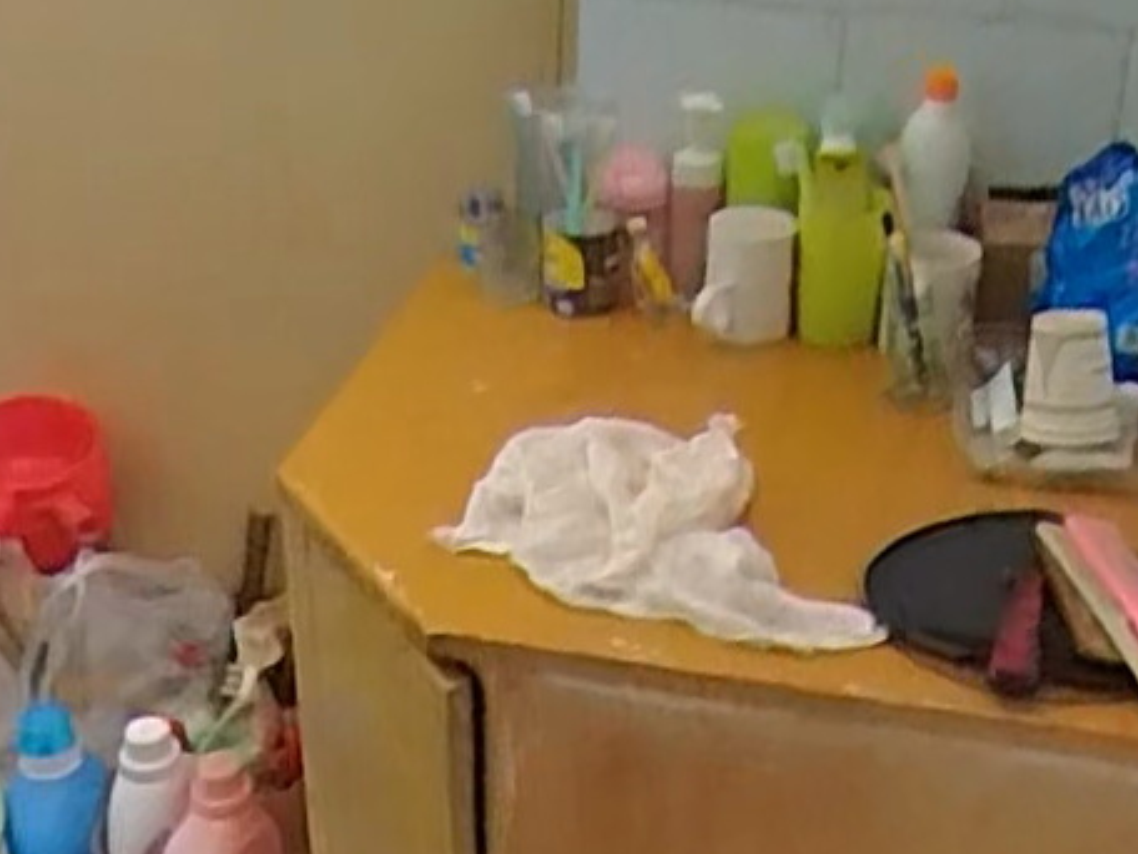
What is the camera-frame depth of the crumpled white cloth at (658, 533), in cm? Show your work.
Edge pixels: (432, 532), (887, 632)
True size across the view ~ 31.7 cm
Apparent size = sqrt((887 - 432)**2 + (632 - 532)**2) = 466 px
Focal length ~ 1570 px
Distance from the camera = focal length * true size / apparent size = 1570 * 31.7 / 466 = 106.8 cm
